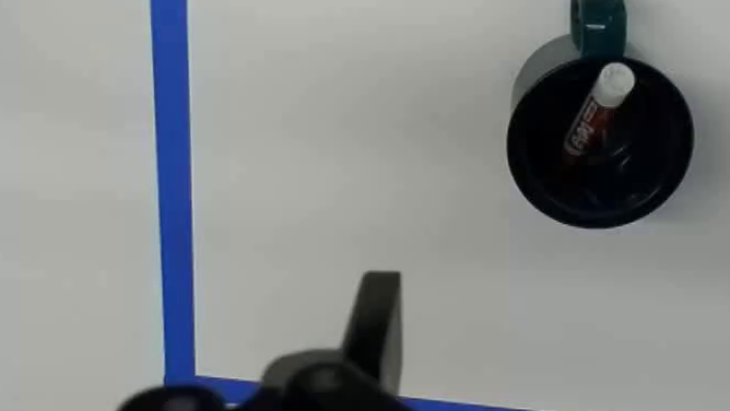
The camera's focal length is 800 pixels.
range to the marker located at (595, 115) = 43.5 cm
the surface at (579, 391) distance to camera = 61.2 cm
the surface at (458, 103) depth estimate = 53.2 cm
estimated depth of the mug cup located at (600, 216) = 45.6 cm
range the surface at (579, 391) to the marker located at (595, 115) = 26.7 cm
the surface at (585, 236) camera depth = 55.8 cm
